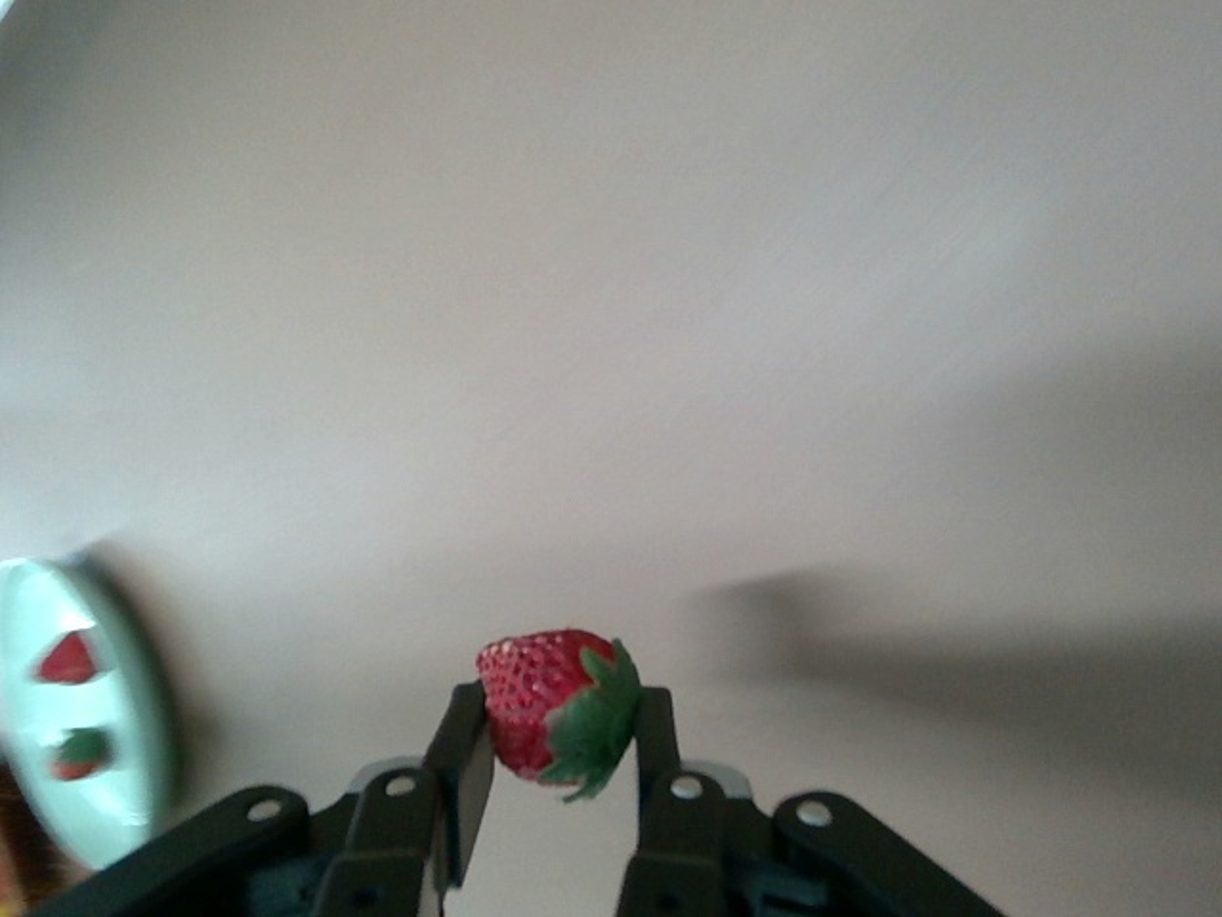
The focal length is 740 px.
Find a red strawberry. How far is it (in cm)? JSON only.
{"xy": [562, 688], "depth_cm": 14.3}
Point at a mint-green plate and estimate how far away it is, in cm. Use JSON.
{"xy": [100, 816], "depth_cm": 46.8}
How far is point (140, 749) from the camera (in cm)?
40.1
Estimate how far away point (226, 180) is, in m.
0.311
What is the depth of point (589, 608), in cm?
23.9
